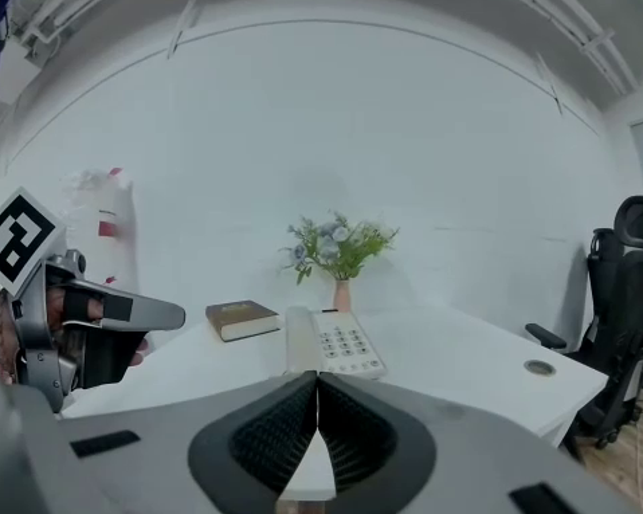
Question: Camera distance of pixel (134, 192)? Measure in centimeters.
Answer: 70.1 centimeters or so.

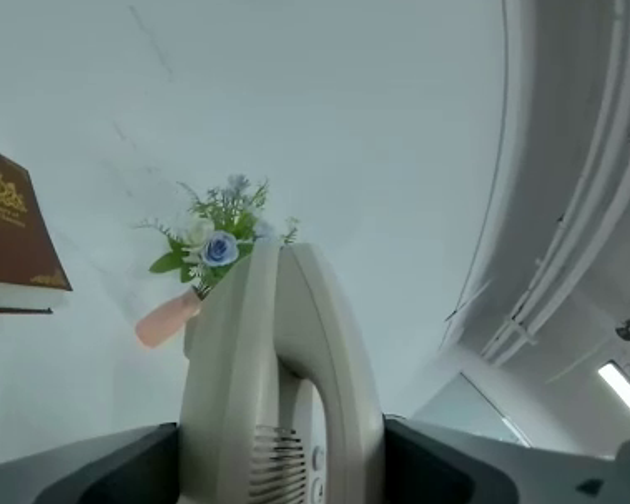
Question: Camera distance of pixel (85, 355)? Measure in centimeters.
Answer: 21.5 centimeters or so.

